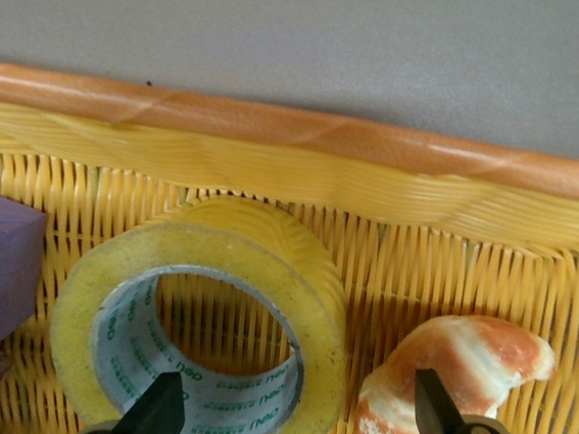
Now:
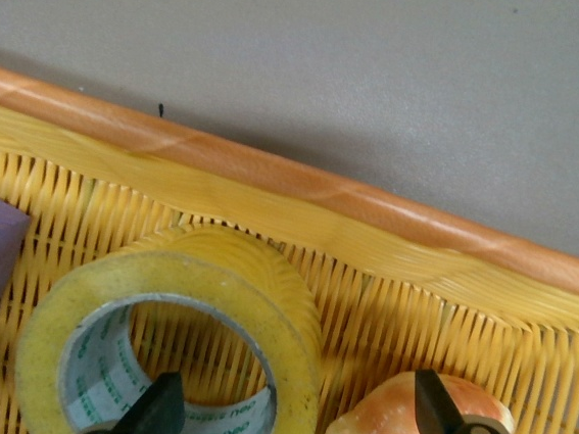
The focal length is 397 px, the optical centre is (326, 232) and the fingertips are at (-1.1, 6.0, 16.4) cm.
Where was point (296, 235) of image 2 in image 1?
[301, 191]
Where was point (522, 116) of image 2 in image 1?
[527, 28]
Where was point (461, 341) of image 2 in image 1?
[489, 280]
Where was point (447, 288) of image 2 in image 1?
[466, 225]
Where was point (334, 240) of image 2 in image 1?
[338, 189]
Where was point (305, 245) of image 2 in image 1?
[314, 202]
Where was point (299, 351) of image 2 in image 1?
[316, 305]
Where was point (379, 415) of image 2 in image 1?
[411, 362]
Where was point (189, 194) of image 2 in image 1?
[186, 164]
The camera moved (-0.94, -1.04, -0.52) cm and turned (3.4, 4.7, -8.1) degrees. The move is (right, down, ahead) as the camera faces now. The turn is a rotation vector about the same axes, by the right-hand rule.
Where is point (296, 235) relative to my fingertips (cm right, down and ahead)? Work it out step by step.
Same point in image 1: (301, 191)
Lens distortion: small
With the camera's turn undone = (301, 191) rotated by (-3.4, -4.7, 8.1) degrees = (273, 209)
Parallax in y = 209 − 235 = -26 px
Pixels from centre = 209 − 232 = -23 px
Depth = (focal length × move down − pixels from centre × move ahead) ÷ parallax = (397 × (-1.04) − (-23) × (-0.52)) ÷ (-26) = (-412.88 − 11.96) ÷ (-26) = -424.84 ÷ (-26) = 16.3 cm
Right of the camera = (x − centre x) × depth ÷ focal length = (296 − 326) × 16.3 ÷ 397 = -1.2 cm
Down from the camera = (y − centre y) × depth ÷ focal length = (235 − 232) × 16.3 ÷ 397 = 0.1 cm
Offset = (right, down, depth) − fingertips = (-1.2, 0.1, 16.3) − (-1.1, 6.0, 16.4) = (-0.1, -5.9, -0.1) cm
Between the fingers? no
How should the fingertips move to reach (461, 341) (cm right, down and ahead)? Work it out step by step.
Same point in image 1: (489, 280)
Lens distortion: small
With the camera's turn undone = (489, 280) rotated by (-3.4, -4.7, 8.1) degrees = (444, 322)
Parallax in y = 322 − 341 = -19 px
Pixels from centre = 322 − 232 = 90 px
Depth = (focal length × move down − pixels from centre × move ahead) ÷ parallax = (397 × (-1.04) − 90 × (-0.52)) ÷ (-19) = (-412.88 − (-46.8)) ÷ (-19) = -366.08 ÷ (-19) = 19.3 cm
Right of the camera = (x − centre x) × depth ÷ focal length = (461 − 326) × 19.3 ÷ 397 = 6.6 cm
Down from the camera = (y − centre y) × depth ÷ focal length = (341 − 232) × 19.3 ÷ 397 = 5.3 cm
Offset = (right, down, depth) − fingertips = (6.6, 5.3, 19.3) − (-1.1, 6.0, 16.4) = (7.7, -0.7, 2.9) cm
Between the fingers? no
